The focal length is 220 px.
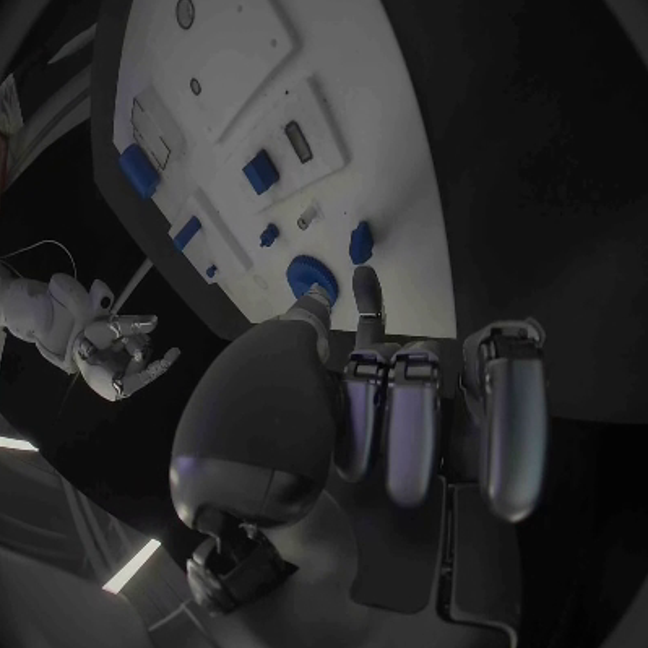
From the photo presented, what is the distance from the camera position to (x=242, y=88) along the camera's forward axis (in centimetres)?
11.2

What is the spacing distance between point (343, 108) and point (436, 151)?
0.061 meters

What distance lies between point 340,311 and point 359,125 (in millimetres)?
169

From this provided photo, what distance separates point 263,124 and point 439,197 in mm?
127

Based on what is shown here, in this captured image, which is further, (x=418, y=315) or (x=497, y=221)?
(x=418, y=315)

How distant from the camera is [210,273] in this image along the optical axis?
0.298m

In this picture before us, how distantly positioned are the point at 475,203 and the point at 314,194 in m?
0.120

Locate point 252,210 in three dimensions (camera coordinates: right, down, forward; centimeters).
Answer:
(-7.0, -8.9, 19.7)

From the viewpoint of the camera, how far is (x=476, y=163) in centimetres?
10.0

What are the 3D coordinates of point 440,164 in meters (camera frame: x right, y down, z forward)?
(0.073, -0.081, 0.112)

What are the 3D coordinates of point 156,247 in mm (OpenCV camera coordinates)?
(-418, -151, 442)

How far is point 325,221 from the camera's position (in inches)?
7.06

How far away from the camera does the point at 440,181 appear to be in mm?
119

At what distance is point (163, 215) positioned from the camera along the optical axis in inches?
12.75

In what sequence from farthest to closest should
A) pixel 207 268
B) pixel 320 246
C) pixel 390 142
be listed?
pixel 207 268 > pixel 320 246 > pixel 390 142

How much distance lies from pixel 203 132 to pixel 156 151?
0.075m

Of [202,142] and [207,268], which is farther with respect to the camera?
[207,268]

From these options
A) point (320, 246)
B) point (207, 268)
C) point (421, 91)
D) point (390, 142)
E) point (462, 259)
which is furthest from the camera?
point (207, 268)

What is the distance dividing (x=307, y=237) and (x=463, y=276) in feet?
0.468

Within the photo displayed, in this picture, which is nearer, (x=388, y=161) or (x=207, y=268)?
(x=388, y=161)

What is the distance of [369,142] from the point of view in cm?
11.8

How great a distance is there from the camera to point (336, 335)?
312mm

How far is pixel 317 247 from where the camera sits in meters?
0.205
